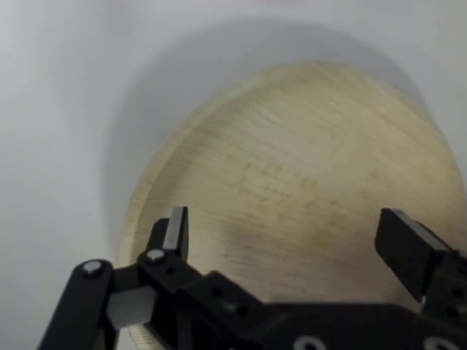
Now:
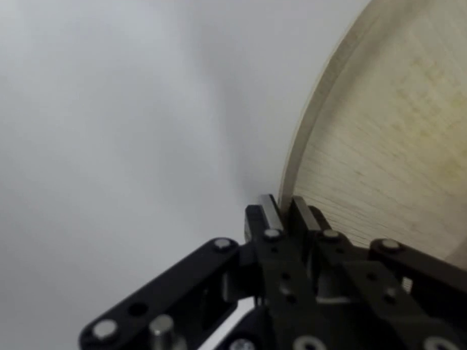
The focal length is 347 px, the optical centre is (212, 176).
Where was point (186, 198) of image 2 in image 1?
hidden
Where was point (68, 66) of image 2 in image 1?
[7, 163]
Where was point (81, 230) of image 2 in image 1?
[13, 307]
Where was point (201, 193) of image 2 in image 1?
hidden
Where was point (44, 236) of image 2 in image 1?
out of view
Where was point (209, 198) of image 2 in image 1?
hidden
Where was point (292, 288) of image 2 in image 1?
on the gripper
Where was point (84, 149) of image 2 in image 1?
[19, 234]
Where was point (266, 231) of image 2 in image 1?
on the gripper
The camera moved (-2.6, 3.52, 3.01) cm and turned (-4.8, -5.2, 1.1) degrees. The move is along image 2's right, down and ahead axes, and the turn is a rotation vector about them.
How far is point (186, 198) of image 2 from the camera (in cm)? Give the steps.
Same point in image 1: hidden, so can't triangulate
Depth by eye ≈ 21.5 cm
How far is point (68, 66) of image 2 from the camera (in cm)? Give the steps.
Same point in image 1: (7, 163)
Lens distortion: small
With the camera's turn undone = (7, 163) rotated by (4.8, 5.2, -1.1) degrees = (46, 139)
Disparity in y = 139 − 66 = 73 px
Pixels from centre = 139 − 176 = -37 px
Depth = (focal length × move down − pixels from centre × move ahead) / disparity = (347 × 3.52 − (-37) × 3.01) / 73 = (1221.44 − (-111.37)) / 73 = 1332.81 / 73 = 18.3 cm
